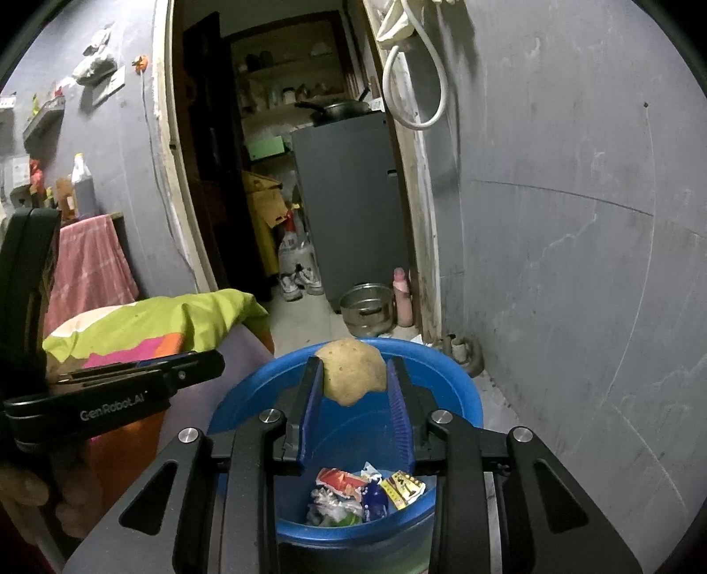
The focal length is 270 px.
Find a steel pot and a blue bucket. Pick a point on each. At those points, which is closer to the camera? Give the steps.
Steel pot: pixel (366, 305), depth ≈ 108.7 cm
Blue bucket: pixel (354, 435), depth ≈ 39.4 cm
Compare the depths: 39.4 < 108.7
Closer to the camera: blue bucket
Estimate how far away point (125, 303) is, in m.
0.599
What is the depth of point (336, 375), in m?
0.116
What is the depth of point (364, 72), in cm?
136.0
